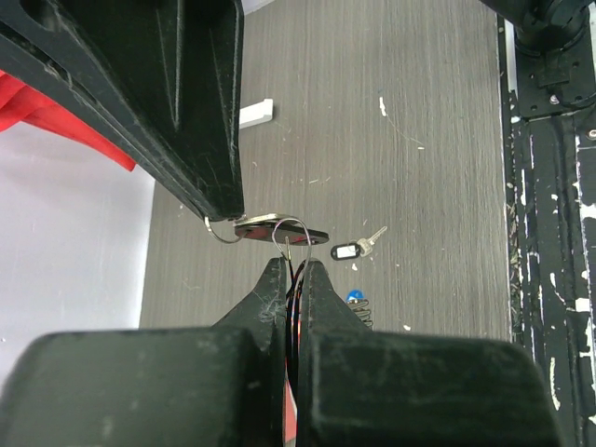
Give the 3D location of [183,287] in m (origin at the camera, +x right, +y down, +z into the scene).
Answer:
(-0.224, 0.122, 0.717)

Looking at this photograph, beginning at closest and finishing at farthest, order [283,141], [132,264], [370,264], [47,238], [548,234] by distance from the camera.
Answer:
[548,234] → [370,264] → [283,141] → [47,238] → [132,264]

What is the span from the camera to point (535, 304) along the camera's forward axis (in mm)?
383

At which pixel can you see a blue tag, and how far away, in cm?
(354,295), 50.3 cm

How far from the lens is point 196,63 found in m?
0.129

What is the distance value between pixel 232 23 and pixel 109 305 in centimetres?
76.9

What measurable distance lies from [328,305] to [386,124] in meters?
0.470

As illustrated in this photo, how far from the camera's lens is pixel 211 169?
12.8cm

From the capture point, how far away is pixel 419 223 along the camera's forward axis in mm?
470

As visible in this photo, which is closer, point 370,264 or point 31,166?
point 370,264

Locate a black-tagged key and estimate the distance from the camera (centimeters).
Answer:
[348, 250], 51.8 centimeters

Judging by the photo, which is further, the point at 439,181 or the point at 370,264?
the point at 370,264

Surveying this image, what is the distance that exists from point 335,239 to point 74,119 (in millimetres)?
452

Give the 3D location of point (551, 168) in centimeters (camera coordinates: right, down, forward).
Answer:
(27.7, -6.2, 39.4)

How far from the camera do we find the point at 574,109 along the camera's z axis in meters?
0.388

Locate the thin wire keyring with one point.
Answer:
(282, 226)

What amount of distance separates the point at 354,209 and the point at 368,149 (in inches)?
3.50

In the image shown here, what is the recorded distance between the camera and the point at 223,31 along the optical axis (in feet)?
0.432

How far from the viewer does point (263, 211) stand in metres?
0.628

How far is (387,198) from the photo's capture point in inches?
19.67
